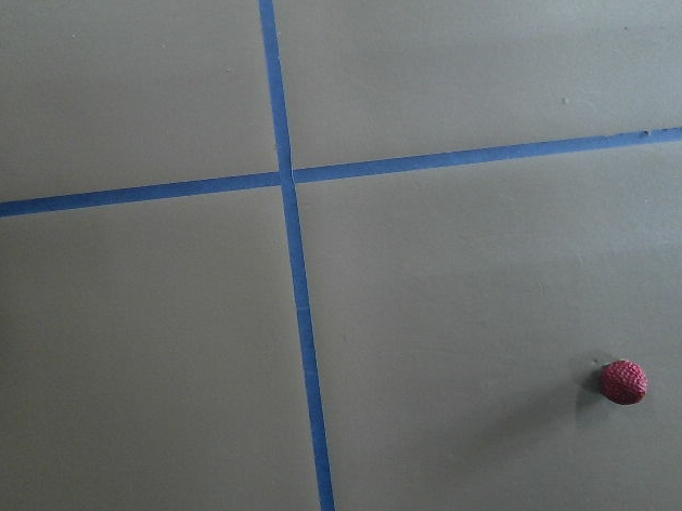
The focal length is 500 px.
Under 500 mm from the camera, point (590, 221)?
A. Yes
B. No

A

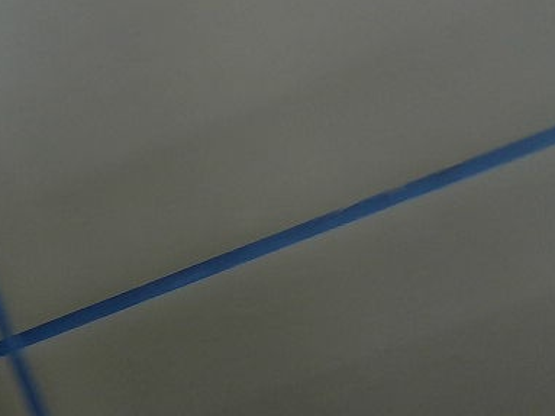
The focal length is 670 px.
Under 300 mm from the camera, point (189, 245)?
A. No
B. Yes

A

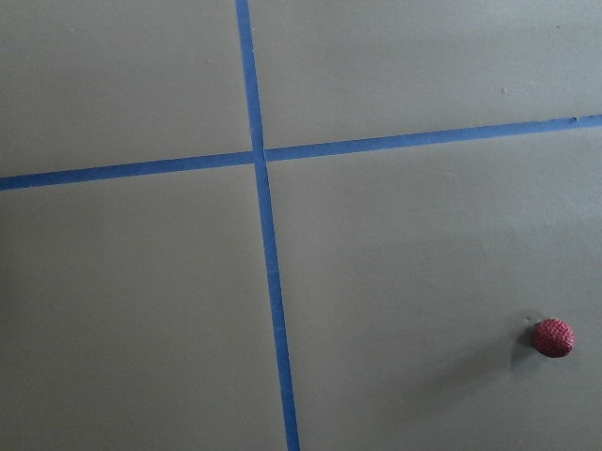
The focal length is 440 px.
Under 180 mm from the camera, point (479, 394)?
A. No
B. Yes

A

